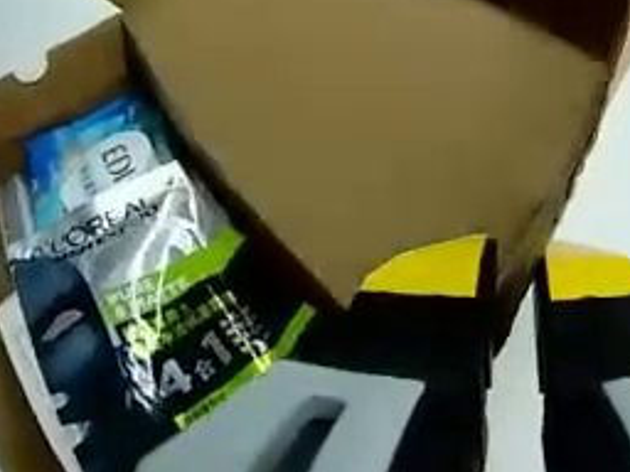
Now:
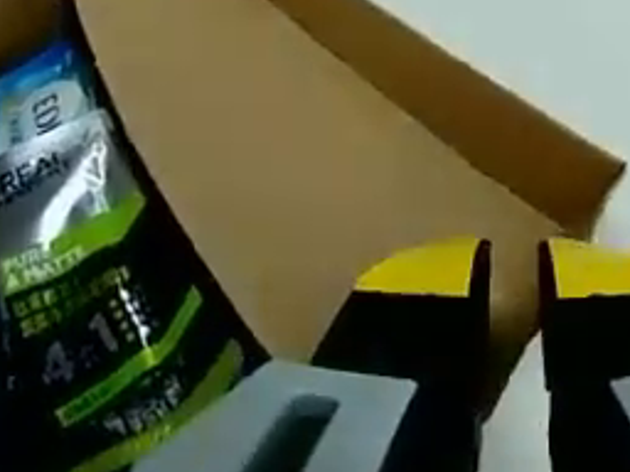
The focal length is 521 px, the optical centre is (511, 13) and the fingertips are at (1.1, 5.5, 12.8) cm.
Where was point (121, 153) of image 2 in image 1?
[209, 196]
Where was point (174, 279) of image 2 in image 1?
[284, 298]
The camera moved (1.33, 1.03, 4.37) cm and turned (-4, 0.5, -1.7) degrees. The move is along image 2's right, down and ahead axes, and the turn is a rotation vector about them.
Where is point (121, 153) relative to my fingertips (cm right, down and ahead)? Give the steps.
Match in image 1: (209, 196)
Lens distortion: too large to triangulate
Depth ≈ 16.0 cm
Right of the camera ≈ -15.7 cm
Down from the camera ≈ 5.7 cm
From the fingertips = (right, down, depth) - fingertips = (-15.7, 5.7, 16.0) - (1.1, 5.5, 12.8) = (-16.8, 0.2, 3.2) cm
Between the fingers? no
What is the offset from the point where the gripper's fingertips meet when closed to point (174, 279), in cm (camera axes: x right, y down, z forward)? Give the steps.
Match in image 1: (284, 298)
Lens distortion: too large to triangulate
Depth ≈ 11.7 cm
Right of the camera ≈ -10.2 cm
Down from the camera ≈ 8.0 cm
From the fingertips = (right, down, depth) - fingertips = (-10.2, 8.0, 11.7) - (1.1, 5.5, 12.8) = (-11.3, 2.5, -1.1) cm
Between the fingers? no
